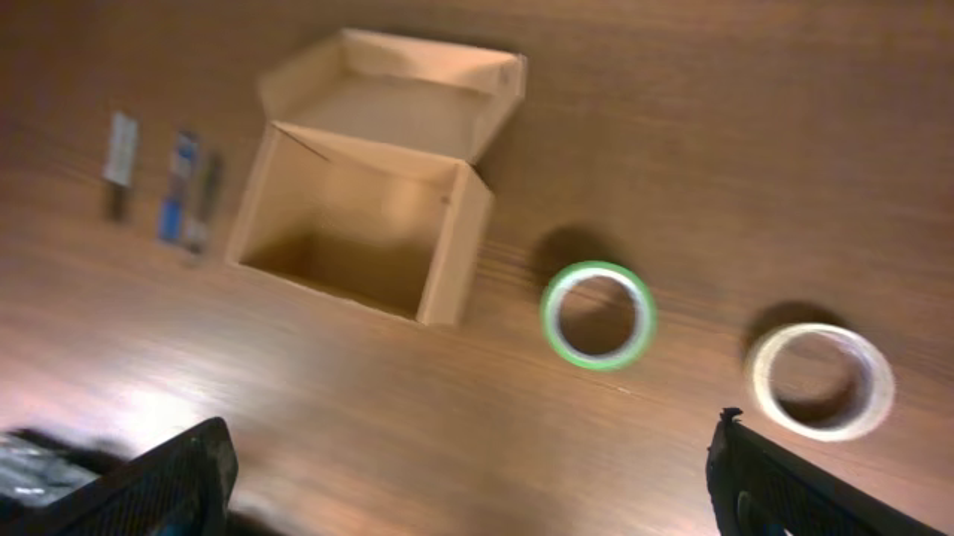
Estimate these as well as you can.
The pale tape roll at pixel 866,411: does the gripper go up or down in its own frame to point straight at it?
Down.

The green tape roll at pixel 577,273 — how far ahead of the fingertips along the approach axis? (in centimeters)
29.7 cm.

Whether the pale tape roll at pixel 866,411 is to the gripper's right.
Yes.

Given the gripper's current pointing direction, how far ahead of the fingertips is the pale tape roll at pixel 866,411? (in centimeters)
22.2 cm.

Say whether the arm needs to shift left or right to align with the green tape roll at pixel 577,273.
Right.

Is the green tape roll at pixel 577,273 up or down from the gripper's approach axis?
Down.

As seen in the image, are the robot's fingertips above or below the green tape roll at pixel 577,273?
Below.

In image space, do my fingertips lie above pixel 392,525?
Yes.

